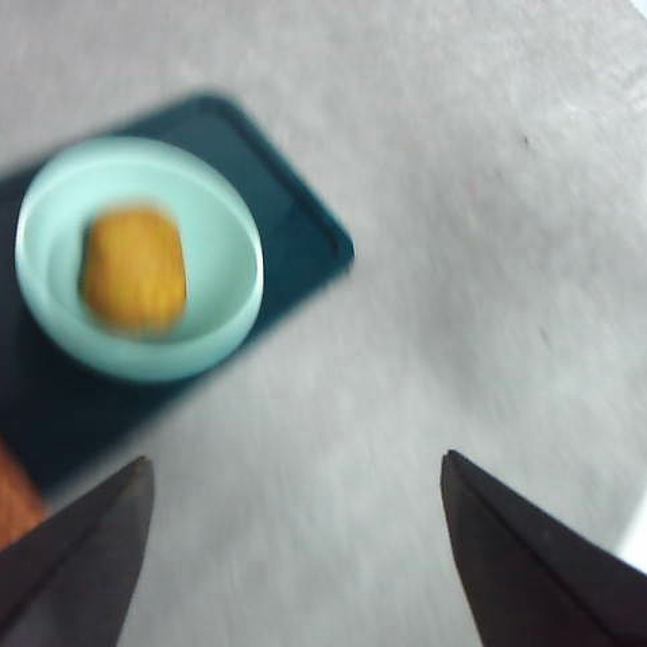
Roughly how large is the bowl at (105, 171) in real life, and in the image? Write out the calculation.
Real size ≈ 12.8 cm
Edges: (15, 259), (262, 259)
Size in pixels = 262 - 15 = 247 px
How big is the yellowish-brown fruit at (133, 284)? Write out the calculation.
Real size ≈ 7.3 cm
Edges: (133, 205), (133, 332)
Size in pixels = 332 - 205 = 127 px
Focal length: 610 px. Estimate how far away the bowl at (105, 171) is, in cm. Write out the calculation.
Distance from the camera = focal length * real size / size in pixels = 610 * 12.8 / 247 = 31.6 cm
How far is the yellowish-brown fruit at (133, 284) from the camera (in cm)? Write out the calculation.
Distance from the camera = focal length * real size / size in pixels = 610 * 7.3 / 127 = 35.1 cm
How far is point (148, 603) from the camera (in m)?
0.299
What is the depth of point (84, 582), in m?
0.091
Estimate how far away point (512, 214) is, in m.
0.516
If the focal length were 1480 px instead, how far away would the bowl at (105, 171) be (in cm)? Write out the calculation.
Distance from the camera = focal length * real size / size in pixels = 1480 * 12.8 / 247 = 76.7 cm
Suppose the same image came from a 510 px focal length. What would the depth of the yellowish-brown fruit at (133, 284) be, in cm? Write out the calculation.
Distance from the camera = focal length * real size / size in pixels = 510 * 7.3 / 127 = 29.3 cm
